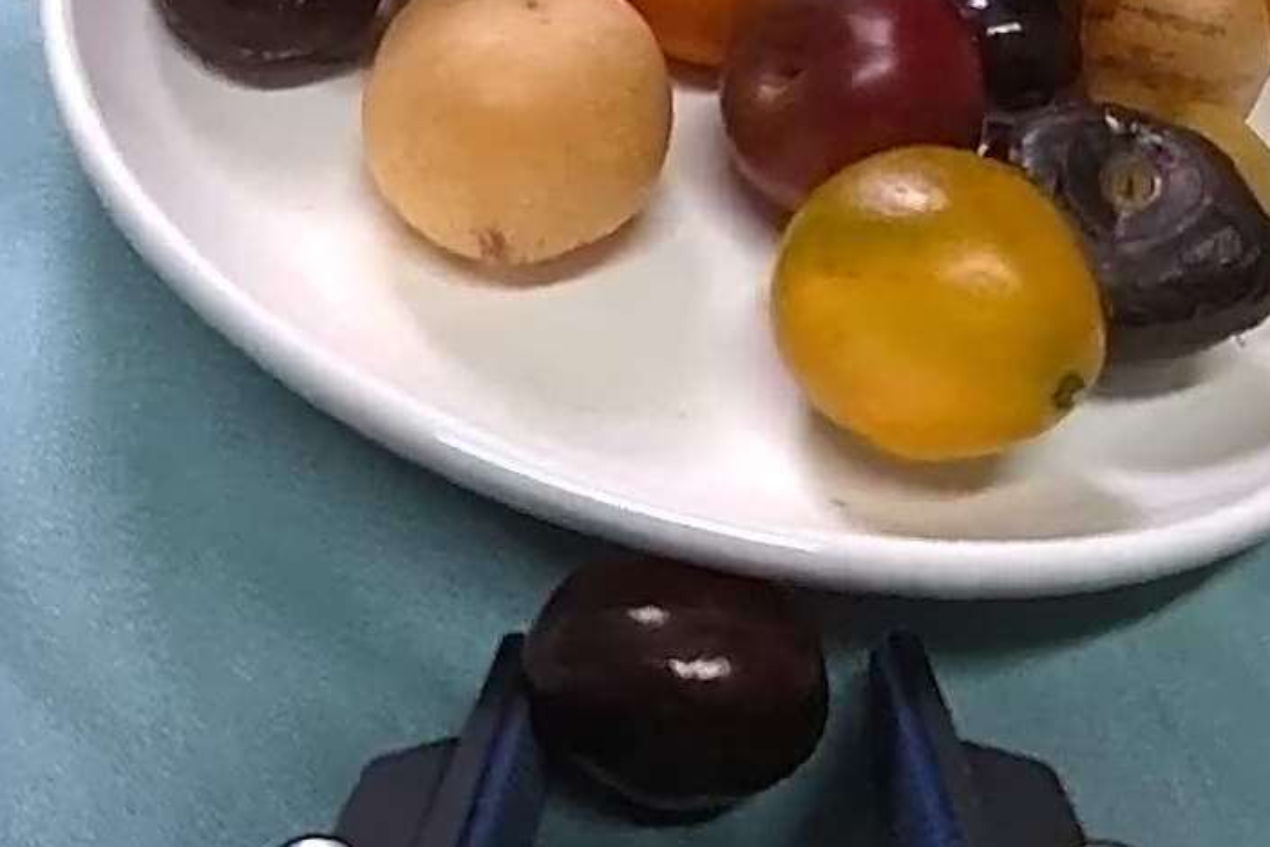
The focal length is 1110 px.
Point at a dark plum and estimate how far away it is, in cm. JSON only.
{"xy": [682, 686], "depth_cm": 10.4}
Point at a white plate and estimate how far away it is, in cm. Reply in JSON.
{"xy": [621, 400], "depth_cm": 14.4}
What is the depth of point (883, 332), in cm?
12.4
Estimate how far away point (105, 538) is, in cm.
12.3
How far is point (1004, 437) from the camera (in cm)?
12.7
